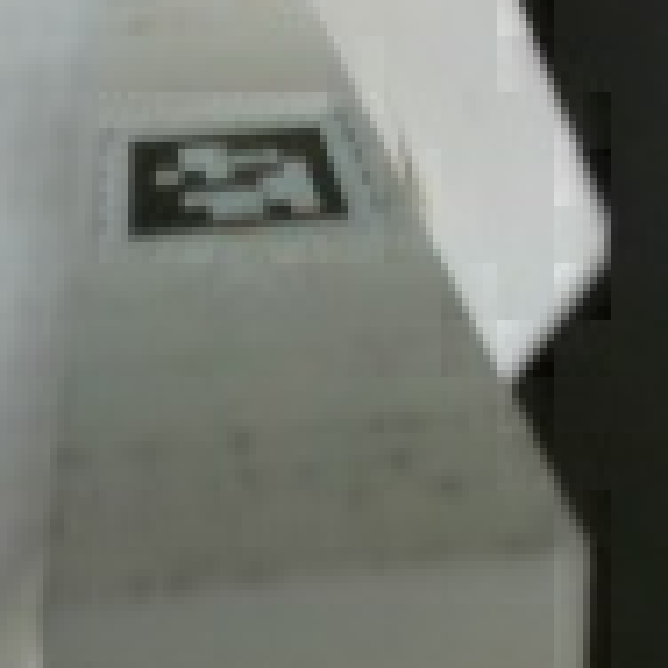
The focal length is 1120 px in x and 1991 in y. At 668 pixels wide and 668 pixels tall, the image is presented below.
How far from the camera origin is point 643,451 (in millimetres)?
221

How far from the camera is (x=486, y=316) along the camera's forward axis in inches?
6.98

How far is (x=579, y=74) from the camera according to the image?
203 millimetres

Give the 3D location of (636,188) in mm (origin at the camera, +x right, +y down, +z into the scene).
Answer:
(54, -15, 209)

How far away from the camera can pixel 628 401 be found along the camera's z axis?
218 mm

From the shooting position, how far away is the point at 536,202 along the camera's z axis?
0.17 m

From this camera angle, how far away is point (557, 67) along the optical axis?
0.20m

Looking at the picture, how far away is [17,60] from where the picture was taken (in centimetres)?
18.3

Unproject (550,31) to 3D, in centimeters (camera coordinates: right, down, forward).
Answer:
(3.8, -3.0, 20.0)

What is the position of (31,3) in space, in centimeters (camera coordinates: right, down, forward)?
(-5.0, -3.1, 18.1)

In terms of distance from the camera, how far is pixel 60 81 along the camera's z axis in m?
0.18

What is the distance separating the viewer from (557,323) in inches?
8.36
